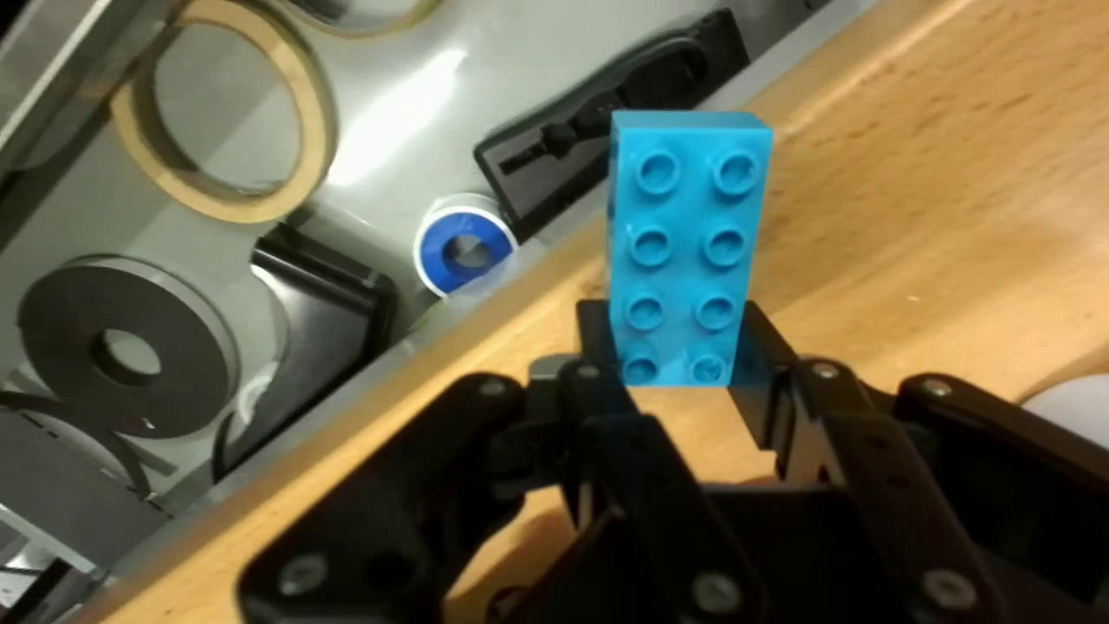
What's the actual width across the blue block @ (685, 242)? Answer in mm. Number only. 33
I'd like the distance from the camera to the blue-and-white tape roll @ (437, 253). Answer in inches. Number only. 12.3
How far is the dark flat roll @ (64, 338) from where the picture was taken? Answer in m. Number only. 0.381
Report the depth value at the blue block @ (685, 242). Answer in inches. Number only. 5.7
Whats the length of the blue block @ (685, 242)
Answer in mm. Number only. 66
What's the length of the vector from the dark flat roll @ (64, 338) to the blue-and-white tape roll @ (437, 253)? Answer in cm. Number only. 24.9
